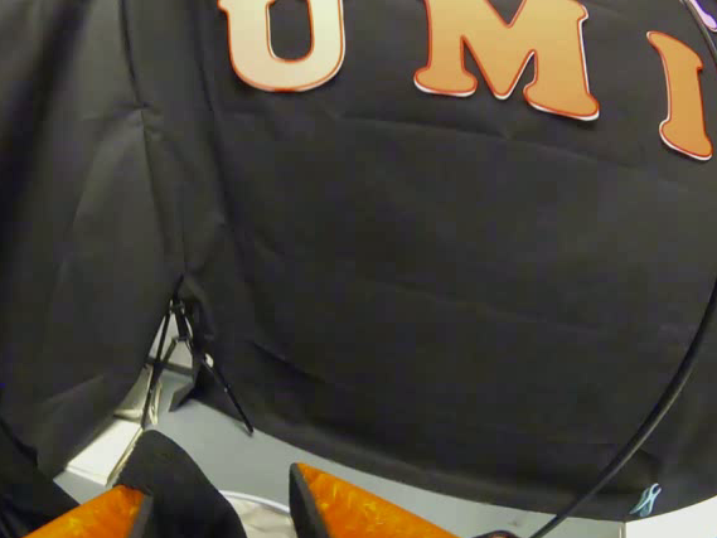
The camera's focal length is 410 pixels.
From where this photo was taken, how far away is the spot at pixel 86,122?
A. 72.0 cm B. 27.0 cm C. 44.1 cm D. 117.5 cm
A
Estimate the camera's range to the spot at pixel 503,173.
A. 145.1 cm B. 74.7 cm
B
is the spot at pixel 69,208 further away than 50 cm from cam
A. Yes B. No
A
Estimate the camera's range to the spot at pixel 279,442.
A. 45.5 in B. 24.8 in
A
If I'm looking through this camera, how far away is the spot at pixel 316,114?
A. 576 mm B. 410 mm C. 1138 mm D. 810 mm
D
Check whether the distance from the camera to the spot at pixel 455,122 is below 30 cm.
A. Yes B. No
B
